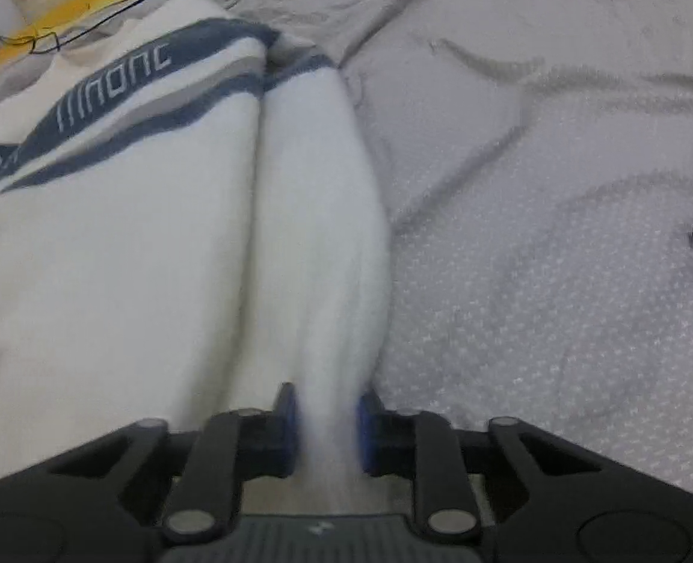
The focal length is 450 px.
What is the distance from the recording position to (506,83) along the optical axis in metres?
0.290

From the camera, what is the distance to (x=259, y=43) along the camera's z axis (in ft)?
1.085

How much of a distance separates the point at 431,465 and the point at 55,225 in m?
0.311

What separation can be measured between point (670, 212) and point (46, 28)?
1107 millimetres

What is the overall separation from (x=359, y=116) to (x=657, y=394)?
0.247m

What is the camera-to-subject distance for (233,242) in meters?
0.221

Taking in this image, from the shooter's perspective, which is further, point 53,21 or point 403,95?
point 53,21

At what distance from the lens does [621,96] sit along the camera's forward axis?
0.829 feet

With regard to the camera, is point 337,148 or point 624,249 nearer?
point 624,249

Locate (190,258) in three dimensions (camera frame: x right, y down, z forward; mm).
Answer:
(-79, -12, 217)

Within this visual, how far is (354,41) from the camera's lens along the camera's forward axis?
1.215 feet

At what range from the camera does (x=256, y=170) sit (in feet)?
0.864

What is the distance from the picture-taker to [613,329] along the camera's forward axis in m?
0.169

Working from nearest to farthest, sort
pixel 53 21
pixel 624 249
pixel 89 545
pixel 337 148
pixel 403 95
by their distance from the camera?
pixel 89 545 < pixel 624 249 < pixel 337 148 < pixel 403 95 < pixel 53 21

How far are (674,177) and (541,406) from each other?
0.167 m

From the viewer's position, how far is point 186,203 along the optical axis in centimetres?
24.5

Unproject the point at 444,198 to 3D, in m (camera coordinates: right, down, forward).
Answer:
(0.053, -0.045, 0.236)

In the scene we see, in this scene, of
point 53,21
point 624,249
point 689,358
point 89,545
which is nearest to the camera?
point 89,545

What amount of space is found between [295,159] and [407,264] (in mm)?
104

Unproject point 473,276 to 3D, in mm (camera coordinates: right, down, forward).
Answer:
(59, -3, 202)

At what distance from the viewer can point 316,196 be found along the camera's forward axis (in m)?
0.242

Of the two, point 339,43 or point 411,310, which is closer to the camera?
point 411,310
